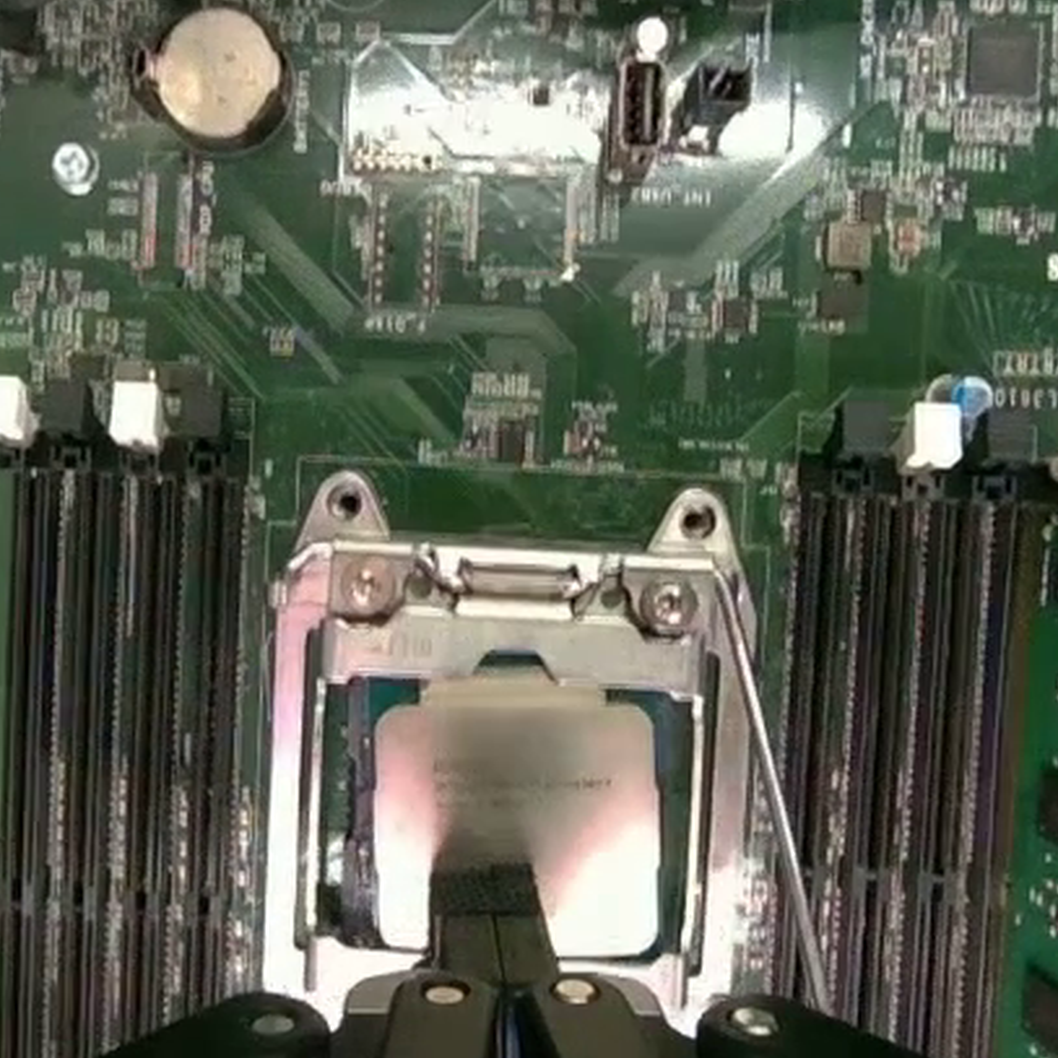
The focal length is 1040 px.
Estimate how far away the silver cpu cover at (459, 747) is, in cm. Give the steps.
Real size ≈ 7.5 cm
Opposite edges: (273, 742), (748, 757)
Apparent size = √((748 - 273)² + (757 - 742)²) = 475 px
Distance from the camera = focal length · real size / apparent size = 1040 · 7.5 / 475 = 16.4 cm
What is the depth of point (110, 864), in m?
0.168
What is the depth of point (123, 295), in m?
0.167
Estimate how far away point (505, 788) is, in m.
0.157
